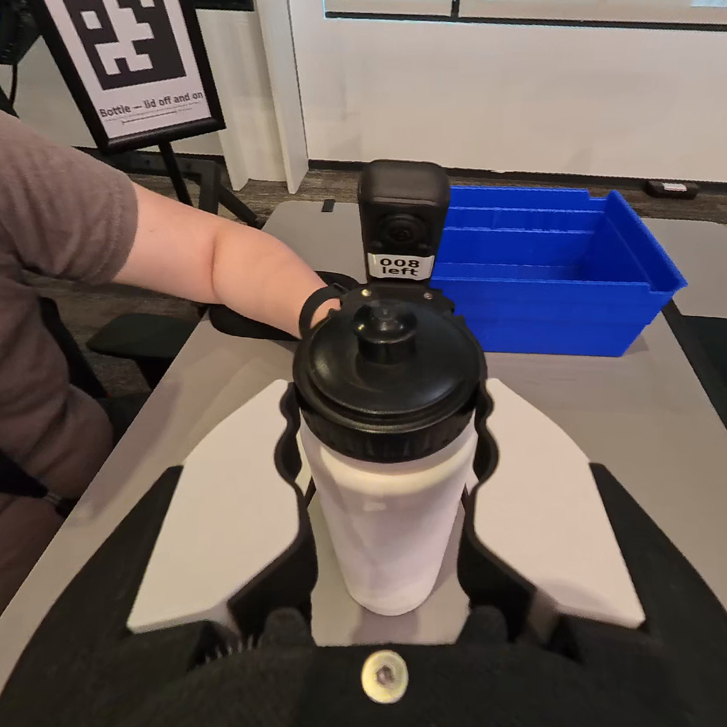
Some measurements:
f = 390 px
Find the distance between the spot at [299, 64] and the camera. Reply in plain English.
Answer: The distance from the camera to the spot at [299, 64] is 254.8 cm.
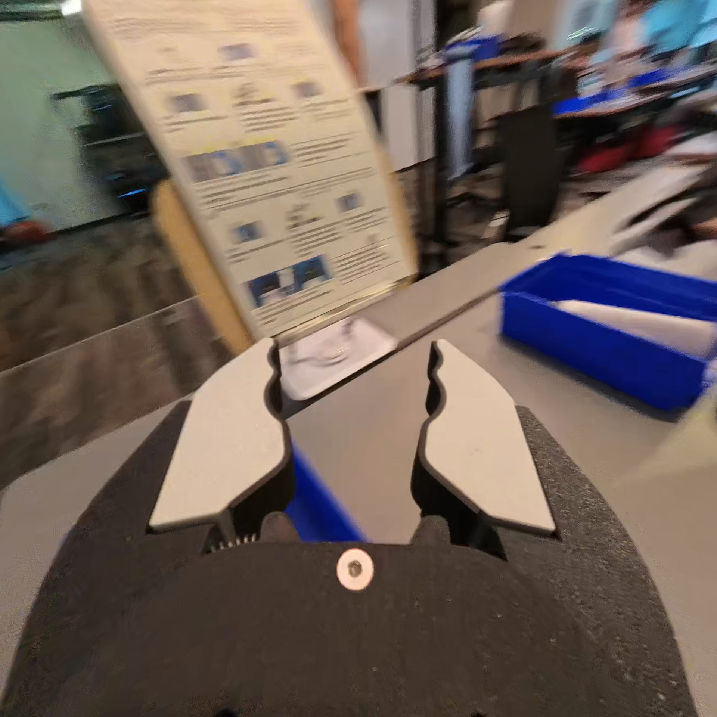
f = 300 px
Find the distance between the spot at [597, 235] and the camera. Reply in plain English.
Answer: The distance from the camera to the spot at [597, 235] is 92.7 cm.
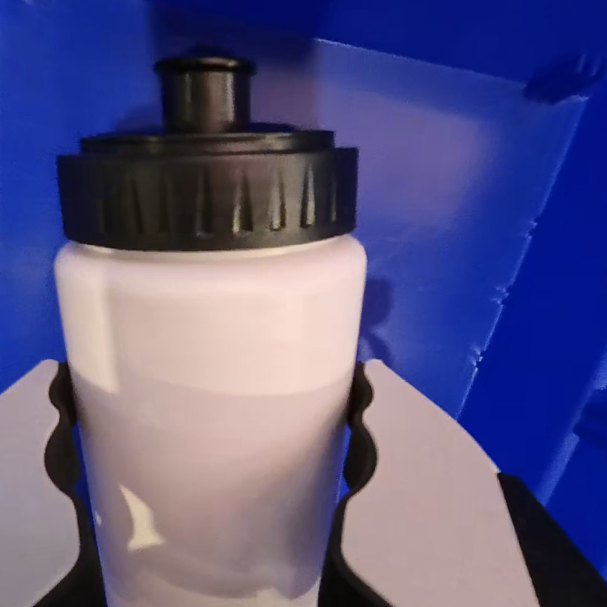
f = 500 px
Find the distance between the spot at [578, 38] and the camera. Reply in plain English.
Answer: The distance from the camera to the spot at [578, 38] is 15.0 cm.
